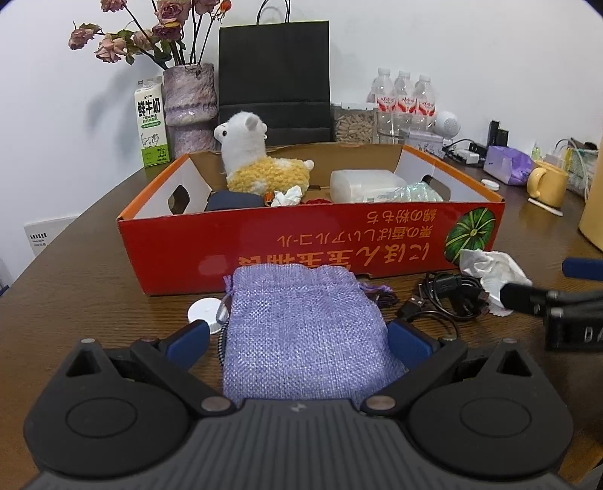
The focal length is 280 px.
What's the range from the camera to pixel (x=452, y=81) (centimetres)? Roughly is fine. The camera is 63 cm from pixel (x=452, y=81).
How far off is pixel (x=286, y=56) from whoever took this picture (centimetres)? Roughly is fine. 52 cm.
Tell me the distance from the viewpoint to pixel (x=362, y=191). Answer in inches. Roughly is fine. About 13 in.
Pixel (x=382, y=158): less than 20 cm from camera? no
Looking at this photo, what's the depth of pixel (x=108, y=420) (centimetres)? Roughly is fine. Estimated at 4 cm.
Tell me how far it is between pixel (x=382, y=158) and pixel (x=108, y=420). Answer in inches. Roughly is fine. It's about 17 in.
